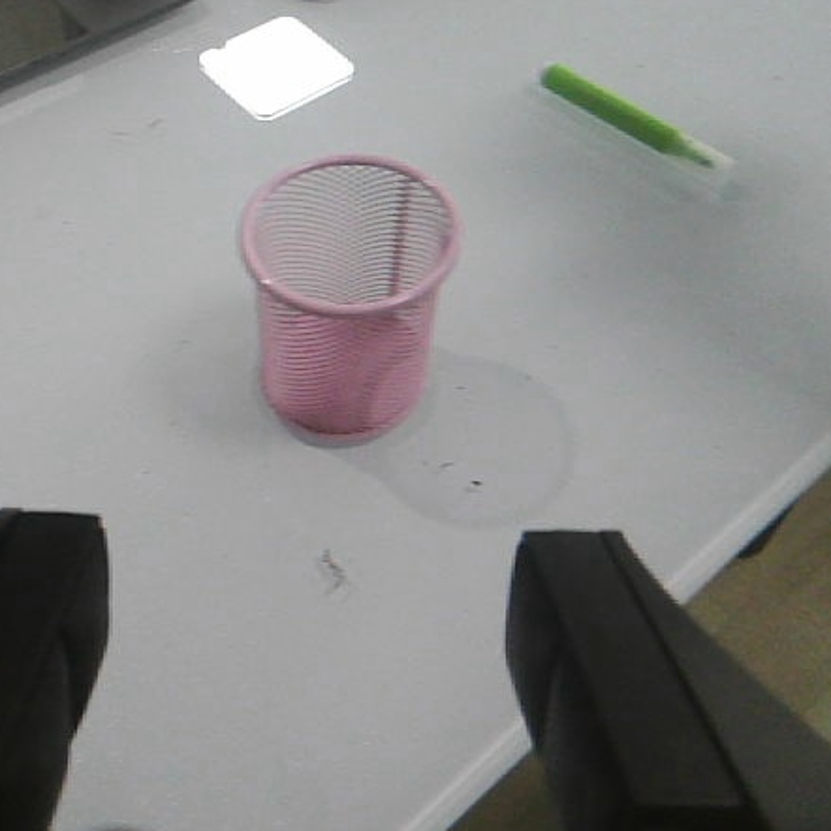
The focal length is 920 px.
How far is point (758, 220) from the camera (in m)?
0.51
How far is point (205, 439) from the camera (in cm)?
43.1
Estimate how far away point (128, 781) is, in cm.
34.5
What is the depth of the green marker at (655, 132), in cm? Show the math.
Actual size ≈ 12.4 cm
Edges: (543, 71), (725, 170)
Apparent size = √((725 - 543)² + (170 - 71)²) = 207 px
Depth = focal length · actual size / apparent size = 920 · 12.4 / 207 = 55.1 cm
